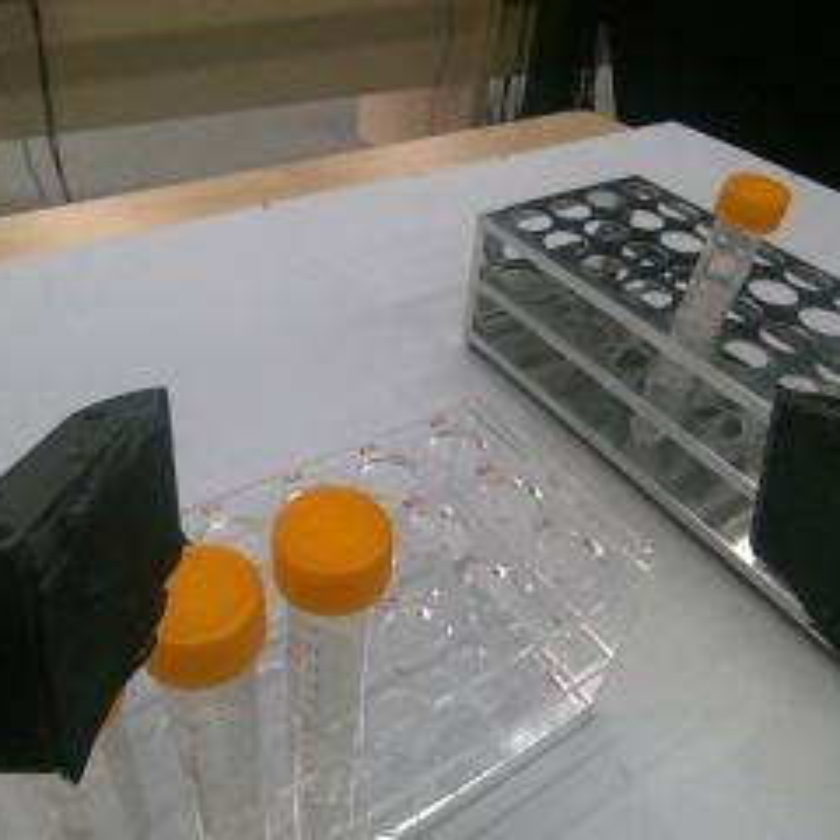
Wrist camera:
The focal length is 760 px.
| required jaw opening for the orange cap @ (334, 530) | 19 millimetres |
